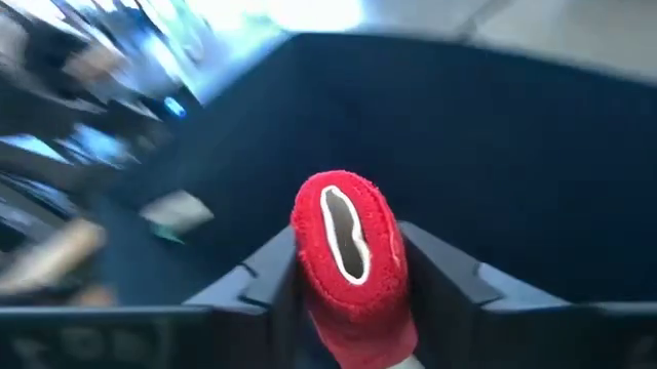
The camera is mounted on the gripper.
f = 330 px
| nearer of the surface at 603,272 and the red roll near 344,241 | the red roll near 344,241 |
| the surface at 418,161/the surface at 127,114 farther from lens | the surface at 418,161 |
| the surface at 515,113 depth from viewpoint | 26.6 centimetres |
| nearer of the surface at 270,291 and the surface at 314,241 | the surface at 270,291 |
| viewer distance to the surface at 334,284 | 8.1 centimetres |
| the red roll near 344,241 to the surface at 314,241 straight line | 0.8 centimetres |
